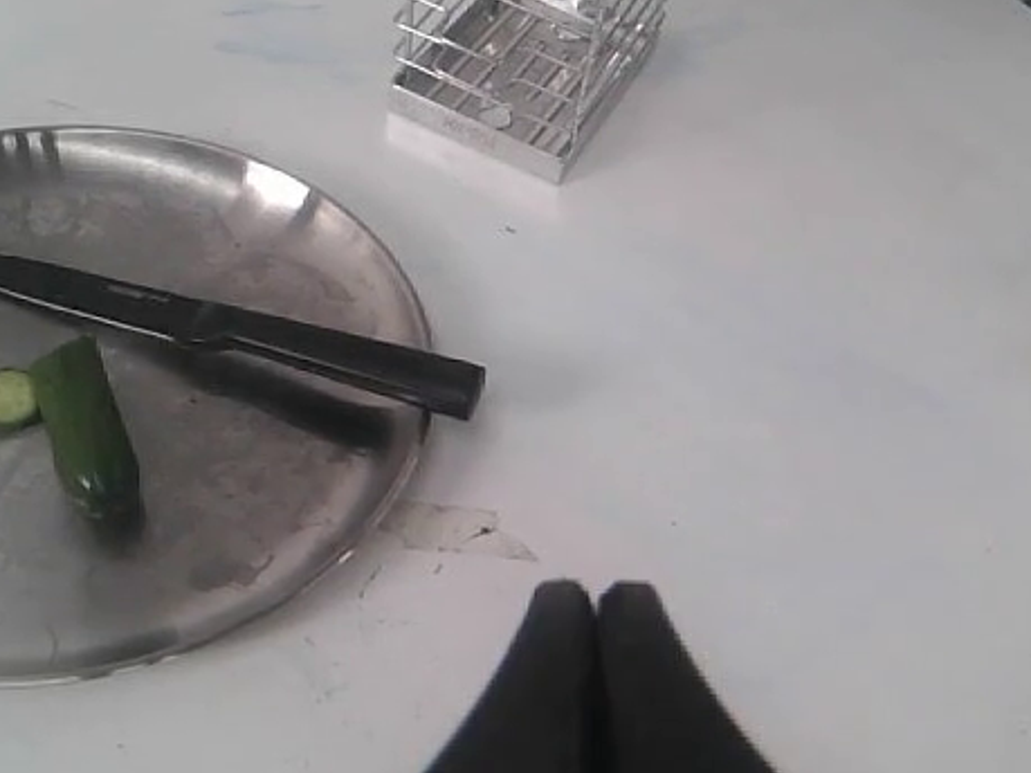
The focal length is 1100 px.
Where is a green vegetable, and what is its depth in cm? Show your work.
Location: (97, 468)
Opposite edges: (56, 350), (115, 520)
Size in pixels = sqrt((115 - 56)**2 + (520 - 350)**2) = 180 px
Real size ~ 6.6 cm
Distance = focal length * real size / size in pixels = 1100 * 6.6 / 180 = 40.3 cm
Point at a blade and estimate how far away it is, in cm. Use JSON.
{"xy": [162, 315], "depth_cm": 43.4}
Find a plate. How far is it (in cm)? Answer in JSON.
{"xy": [272, 468], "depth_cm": 40.9}
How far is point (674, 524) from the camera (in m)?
0.439
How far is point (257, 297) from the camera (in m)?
0.462
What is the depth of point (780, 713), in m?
0.392
